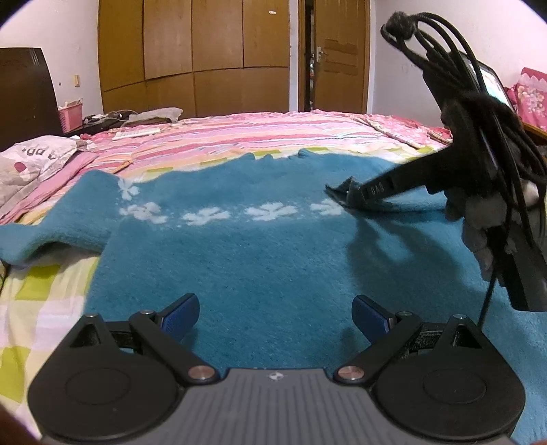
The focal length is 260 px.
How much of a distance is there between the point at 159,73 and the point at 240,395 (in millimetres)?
2329

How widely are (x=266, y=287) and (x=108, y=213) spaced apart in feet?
0.696

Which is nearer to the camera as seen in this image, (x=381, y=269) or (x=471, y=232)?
(x=471, y=232)

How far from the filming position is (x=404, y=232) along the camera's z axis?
252 mm

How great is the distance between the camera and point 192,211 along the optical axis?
0.944ft

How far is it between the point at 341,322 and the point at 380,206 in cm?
16.4

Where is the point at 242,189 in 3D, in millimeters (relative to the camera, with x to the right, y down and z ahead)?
(-44, -63, 336)

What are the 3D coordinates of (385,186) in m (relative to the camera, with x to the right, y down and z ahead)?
(0.083, -0.038, 0.177)

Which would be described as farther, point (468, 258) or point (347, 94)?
point (347, 94)

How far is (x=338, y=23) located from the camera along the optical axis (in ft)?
6.594

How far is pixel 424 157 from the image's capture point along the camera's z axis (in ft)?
0.453

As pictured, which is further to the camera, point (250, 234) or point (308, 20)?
point (308, 20)

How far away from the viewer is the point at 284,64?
1.889 m

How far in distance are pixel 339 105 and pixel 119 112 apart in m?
2.332

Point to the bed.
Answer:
(41,308)

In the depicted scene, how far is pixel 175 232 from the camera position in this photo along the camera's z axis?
9.66 inches

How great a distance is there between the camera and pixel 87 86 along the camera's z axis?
131.5 cm

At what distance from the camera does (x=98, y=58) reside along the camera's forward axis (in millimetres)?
1363
